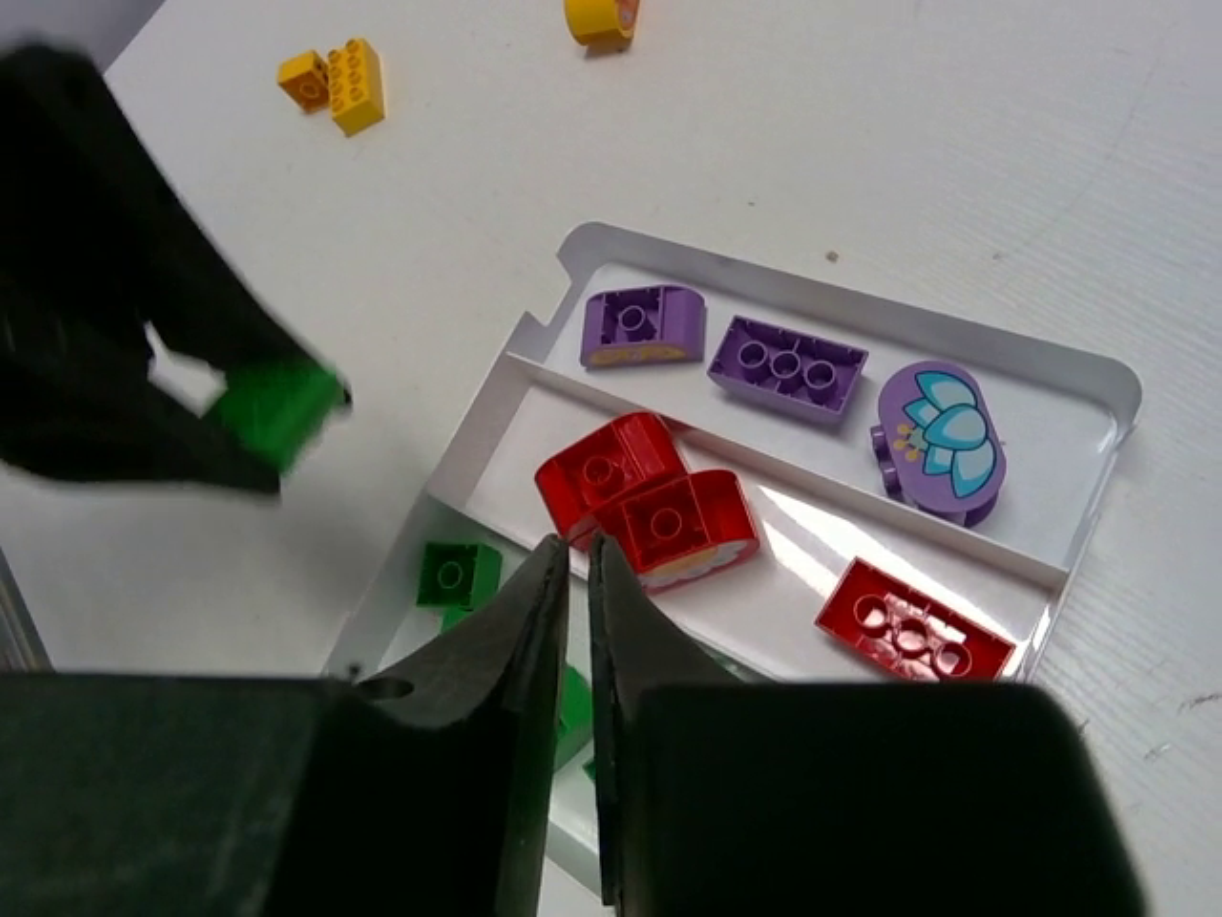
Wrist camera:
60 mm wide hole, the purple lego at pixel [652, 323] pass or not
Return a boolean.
true
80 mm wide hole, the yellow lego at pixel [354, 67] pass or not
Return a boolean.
true
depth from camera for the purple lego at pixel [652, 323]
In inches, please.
14.7 in.
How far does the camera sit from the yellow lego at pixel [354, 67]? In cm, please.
It's roughly 52.2 cm from the lens.
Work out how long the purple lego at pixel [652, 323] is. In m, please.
My estimate is 0.060 m.
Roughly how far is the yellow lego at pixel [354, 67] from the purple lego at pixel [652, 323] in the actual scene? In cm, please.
Close to 32.7 cm.
